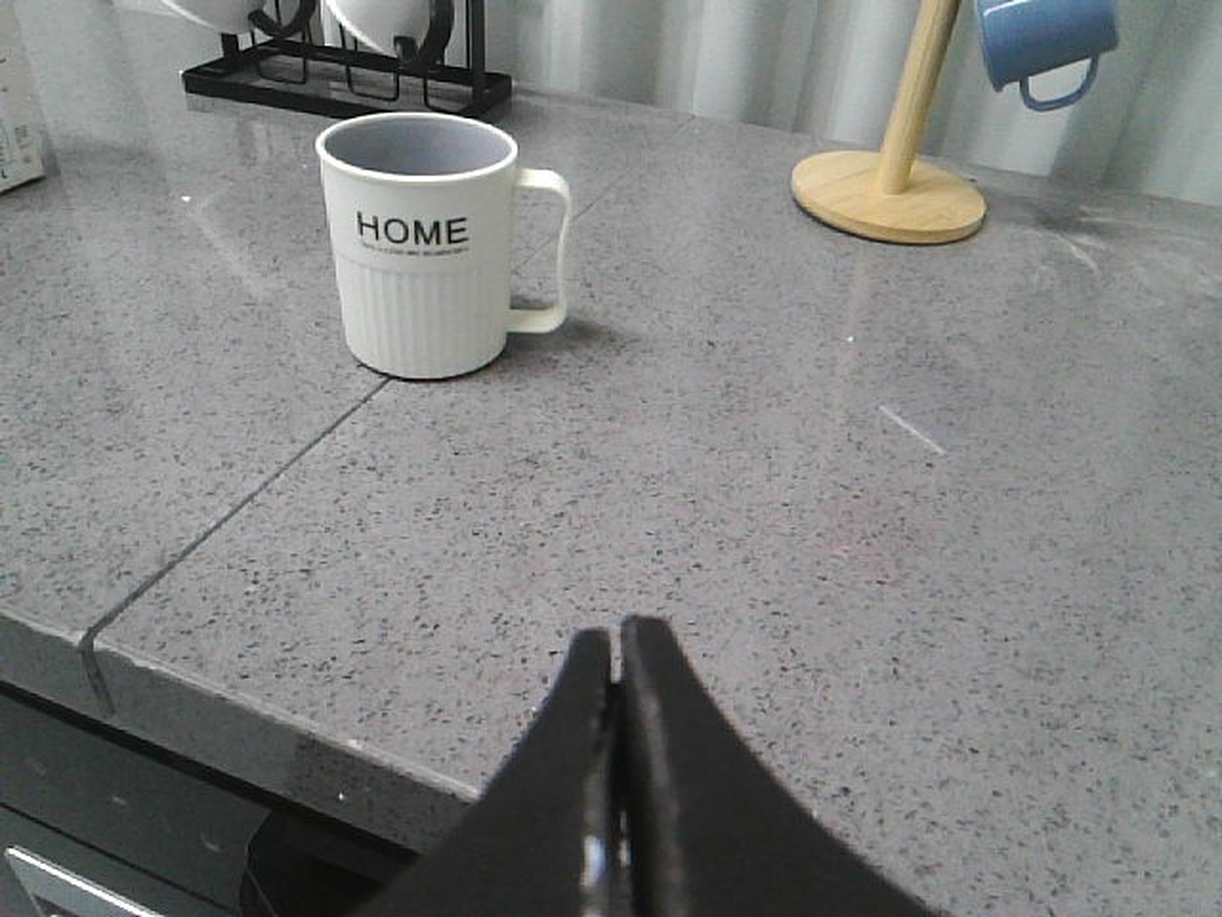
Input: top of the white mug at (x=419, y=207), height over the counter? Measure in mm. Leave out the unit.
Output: 97
